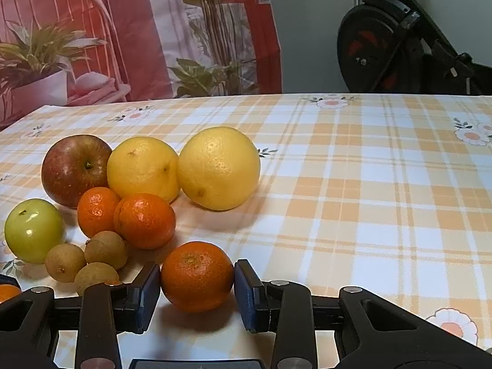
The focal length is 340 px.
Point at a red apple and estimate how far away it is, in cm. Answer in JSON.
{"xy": [76, 162], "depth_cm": 25.4}
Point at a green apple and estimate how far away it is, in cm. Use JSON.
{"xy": [33, 225], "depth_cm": 21.0}
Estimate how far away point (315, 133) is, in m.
0.309
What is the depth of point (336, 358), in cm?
11.9
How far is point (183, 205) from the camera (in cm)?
25.2
